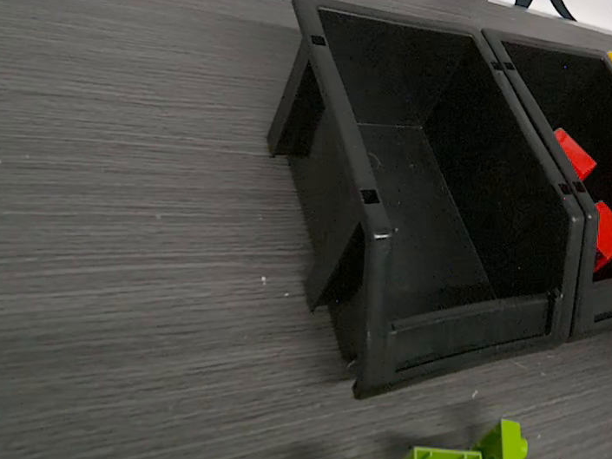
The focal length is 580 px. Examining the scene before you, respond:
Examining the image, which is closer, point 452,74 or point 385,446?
point 385,446

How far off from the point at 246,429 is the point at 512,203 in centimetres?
16.4

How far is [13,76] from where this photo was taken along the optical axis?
33.2 centimetres

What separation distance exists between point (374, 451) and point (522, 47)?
0.25 m

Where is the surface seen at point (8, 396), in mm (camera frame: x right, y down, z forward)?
(-97, 53, 249)

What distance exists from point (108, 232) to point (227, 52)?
14.7cm

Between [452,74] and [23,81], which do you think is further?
[452,74]

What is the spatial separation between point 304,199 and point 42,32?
0.16 m

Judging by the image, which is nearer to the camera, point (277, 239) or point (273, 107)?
point (277, 239)

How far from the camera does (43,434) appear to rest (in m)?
0.24

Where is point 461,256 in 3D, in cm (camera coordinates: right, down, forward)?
(9.3, 1.5, 33.8)

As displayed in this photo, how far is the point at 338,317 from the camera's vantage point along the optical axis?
28.9cm

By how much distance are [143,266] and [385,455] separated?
13.2cm

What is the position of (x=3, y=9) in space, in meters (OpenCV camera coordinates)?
(-0.151, -0.111, 0.357)

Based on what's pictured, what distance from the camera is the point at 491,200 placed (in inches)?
12.52

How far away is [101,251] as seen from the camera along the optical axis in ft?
0.95

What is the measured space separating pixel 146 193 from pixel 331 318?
0.343 ft

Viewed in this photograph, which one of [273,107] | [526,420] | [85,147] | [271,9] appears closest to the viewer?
[526,420]

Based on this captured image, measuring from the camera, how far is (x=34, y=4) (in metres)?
0.36

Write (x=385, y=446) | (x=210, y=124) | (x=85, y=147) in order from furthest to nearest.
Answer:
(x=210, y=124) > (x=85, y=147) > (x=385, y=446)

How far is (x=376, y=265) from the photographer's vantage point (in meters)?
0.23

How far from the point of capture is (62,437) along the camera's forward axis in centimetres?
24.4

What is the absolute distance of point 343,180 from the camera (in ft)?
0.83
